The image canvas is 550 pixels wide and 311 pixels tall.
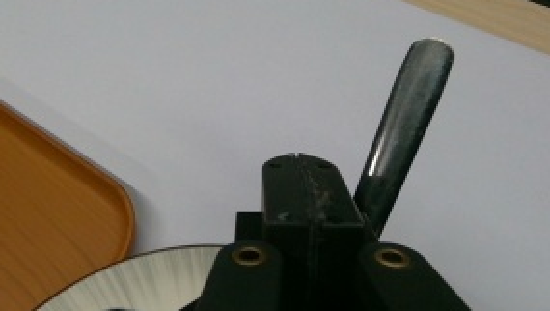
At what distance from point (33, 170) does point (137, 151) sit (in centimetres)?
5.4

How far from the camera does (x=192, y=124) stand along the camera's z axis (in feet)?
0.793

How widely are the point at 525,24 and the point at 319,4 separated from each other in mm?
171

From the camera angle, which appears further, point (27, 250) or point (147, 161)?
point (147, 161)

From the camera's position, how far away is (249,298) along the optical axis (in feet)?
0.208

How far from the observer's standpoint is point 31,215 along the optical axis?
0.653 ft

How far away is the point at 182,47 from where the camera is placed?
0.279m

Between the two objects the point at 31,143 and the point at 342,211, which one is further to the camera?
the point at 31,143

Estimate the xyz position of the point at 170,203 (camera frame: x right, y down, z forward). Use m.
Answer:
(-0.053, 0.025, 0.212)

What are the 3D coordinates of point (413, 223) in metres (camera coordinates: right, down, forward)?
(0.070, 0.034, 0.215)

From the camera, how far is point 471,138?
24.9cm

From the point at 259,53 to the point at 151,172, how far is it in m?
0.112

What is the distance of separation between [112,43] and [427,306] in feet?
0.888

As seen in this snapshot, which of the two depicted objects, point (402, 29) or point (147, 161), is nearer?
point (147, 161)

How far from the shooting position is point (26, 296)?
17.6cm

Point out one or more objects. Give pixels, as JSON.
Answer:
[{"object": "spoon handle", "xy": [406, 134]}]

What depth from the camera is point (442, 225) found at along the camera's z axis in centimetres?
21.5

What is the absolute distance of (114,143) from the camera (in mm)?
231
